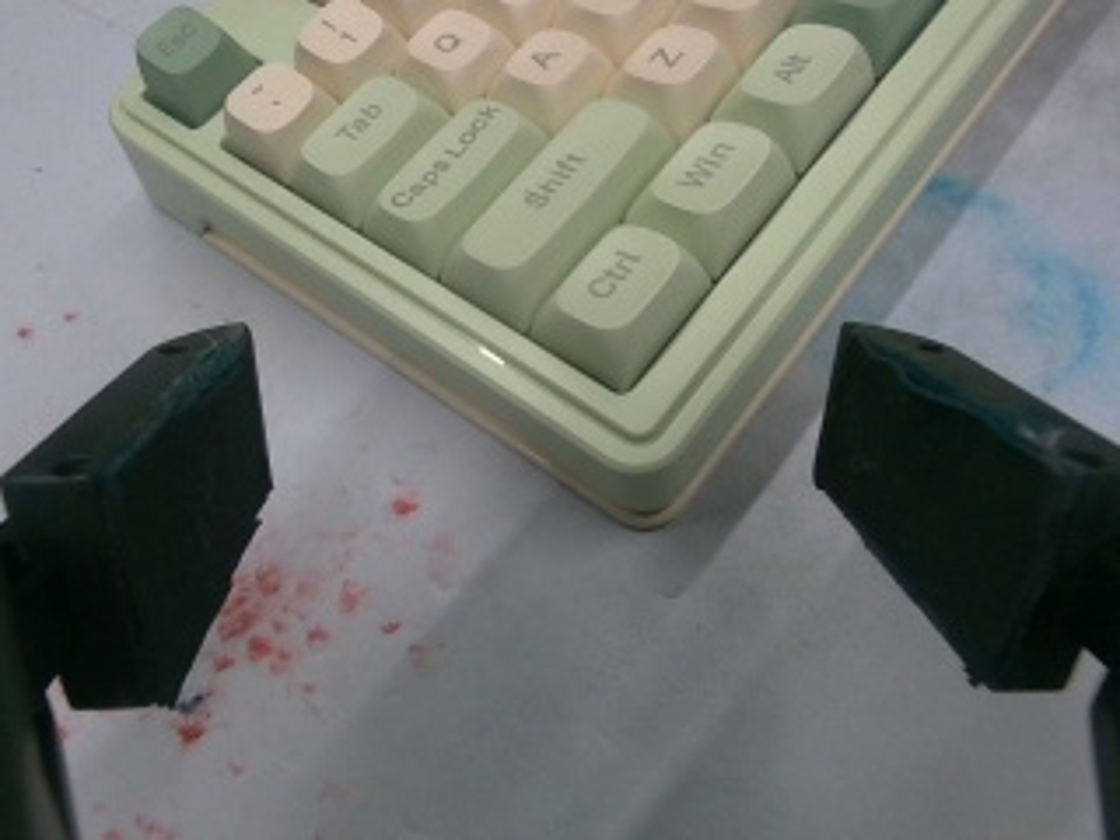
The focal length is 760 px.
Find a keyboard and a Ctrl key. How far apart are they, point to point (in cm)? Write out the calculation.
Keyboard: pixel (572, 194), depth ~ 11.7 cm
Ctrl key: pixel (614, 313), depth ~ 10.6 cm
Gap across the image ~ 2.0 cm
Depth gap = 11.7 - 10.6 = 1.1 cm
Total distance = sqrt(gap across the image**2 + depth gap**2) = sqrt(2.0**2 + 1.1**2) = 2.3 cm
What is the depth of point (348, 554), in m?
0.132
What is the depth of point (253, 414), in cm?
9.9
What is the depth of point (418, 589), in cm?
12.6
